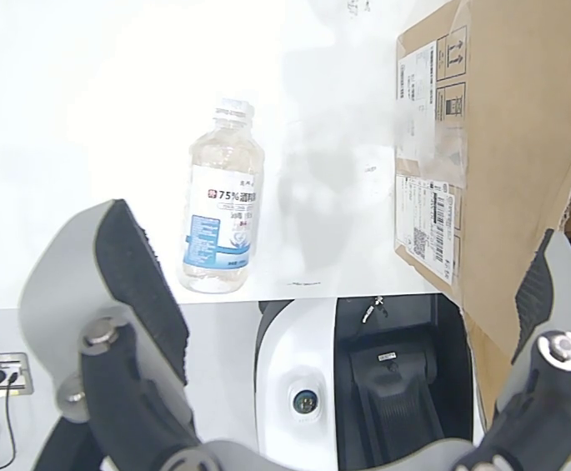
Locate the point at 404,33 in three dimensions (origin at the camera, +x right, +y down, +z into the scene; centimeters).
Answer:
(12.0, -20.6, 38.1)

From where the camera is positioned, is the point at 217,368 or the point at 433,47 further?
the point at 217,368

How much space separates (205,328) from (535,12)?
1.059 meters

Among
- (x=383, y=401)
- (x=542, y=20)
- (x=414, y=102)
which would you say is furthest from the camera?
(x=383, y=401)

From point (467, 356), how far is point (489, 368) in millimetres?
610

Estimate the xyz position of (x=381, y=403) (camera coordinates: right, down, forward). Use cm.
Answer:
(21.2, 37.2, 87.5)

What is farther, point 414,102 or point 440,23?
point 414,102

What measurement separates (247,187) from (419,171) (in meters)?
0.161

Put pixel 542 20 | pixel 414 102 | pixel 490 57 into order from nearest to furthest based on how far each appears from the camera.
pixel 542 20
pixel 490 57
pixel 414 102

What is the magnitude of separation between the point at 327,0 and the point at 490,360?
1.184ft

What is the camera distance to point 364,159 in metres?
0.424

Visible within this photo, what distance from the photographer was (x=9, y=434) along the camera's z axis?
112.3cm

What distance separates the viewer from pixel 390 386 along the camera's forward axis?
889 millimetres

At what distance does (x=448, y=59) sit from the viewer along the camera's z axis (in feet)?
0.904

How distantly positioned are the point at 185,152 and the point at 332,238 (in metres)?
0.178

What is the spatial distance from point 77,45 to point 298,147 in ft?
0.736

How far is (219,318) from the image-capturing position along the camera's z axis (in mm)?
1106

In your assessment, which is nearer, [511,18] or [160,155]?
[511,18]

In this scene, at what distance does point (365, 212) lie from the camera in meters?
0.440

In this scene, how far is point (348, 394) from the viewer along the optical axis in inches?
34.50

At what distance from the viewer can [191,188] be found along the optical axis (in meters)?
0.370

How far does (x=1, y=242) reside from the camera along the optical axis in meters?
0.417

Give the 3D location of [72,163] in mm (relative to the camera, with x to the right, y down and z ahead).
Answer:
(-204, -69, 404)
